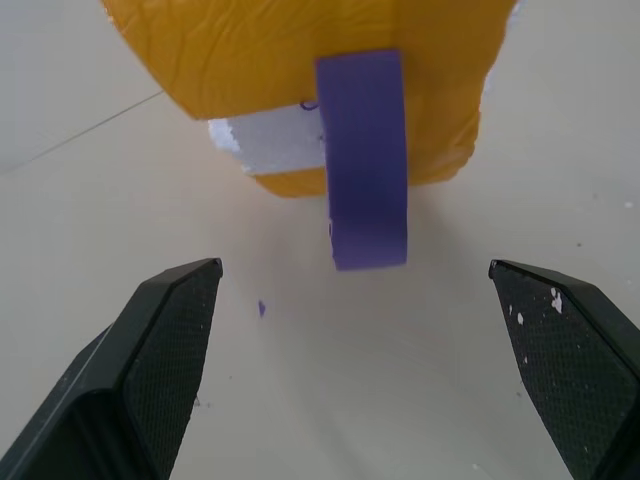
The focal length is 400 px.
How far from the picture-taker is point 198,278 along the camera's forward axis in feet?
0.289

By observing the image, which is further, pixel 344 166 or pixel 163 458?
pixel 344 166

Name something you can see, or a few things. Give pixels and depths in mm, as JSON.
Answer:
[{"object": "purple disc", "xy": [365, 160], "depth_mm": 93}]

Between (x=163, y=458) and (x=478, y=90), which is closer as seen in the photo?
(x=163, y=458)

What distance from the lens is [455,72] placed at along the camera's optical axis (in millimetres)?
93

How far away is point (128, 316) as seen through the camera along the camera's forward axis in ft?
0.224

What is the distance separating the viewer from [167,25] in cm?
8.1

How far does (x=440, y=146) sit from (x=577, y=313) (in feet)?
0.214

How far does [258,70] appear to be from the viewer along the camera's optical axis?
0.090 metres

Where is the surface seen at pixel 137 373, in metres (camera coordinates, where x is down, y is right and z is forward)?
(0.020, -0.028, 0.060)

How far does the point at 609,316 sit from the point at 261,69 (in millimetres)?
86

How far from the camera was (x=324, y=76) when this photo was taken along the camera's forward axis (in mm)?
88

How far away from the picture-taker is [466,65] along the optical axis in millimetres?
92

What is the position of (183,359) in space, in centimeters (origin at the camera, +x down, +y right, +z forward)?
(2.3, -2.6, 7.6)

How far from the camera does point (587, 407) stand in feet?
0.220

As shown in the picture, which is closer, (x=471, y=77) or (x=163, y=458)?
(x=163, y=458)

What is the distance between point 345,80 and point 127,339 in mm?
68

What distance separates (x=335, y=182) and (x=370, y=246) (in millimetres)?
21
